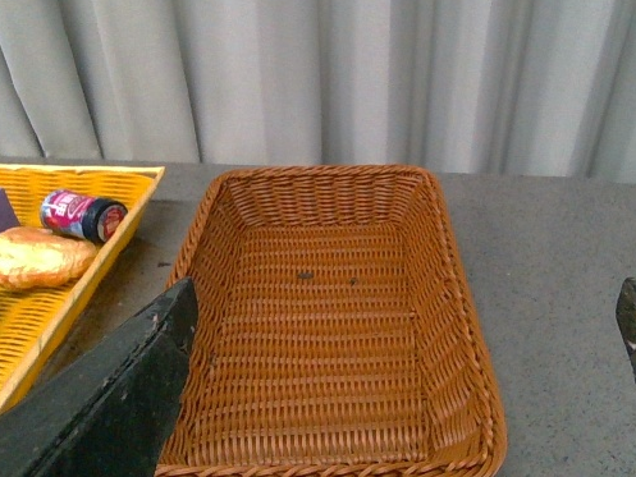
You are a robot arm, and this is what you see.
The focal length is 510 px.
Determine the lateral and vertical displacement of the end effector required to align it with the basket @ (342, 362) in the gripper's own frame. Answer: Move the gripper 0.8 inches to the left and 10.4 inches down.
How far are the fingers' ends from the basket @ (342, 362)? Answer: 13.2 inches, roughly.
